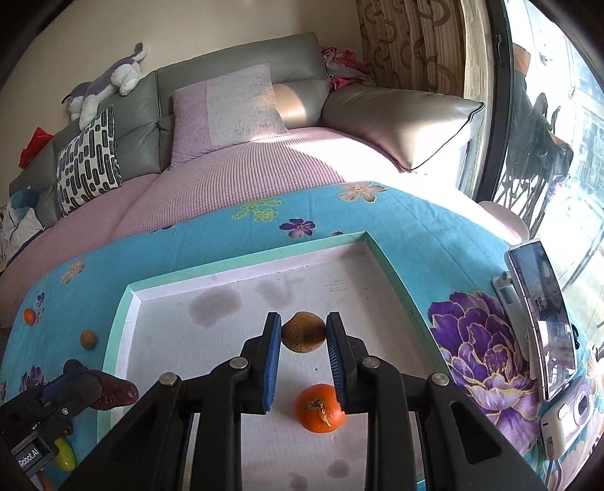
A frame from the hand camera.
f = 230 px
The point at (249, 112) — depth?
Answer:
62.7 centimetres.
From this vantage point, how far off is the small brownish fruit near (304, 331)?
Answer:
12.6 centimetres.
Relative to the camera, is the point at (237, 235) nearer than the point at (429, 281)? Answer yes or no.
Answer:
No.
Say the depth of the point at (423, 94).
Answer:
42.6 centimetres.
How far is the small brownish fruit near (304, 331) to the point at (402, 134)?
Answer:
51.2 centimetres.
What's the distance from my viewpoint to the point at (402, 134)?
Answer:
44.0 centimetres.
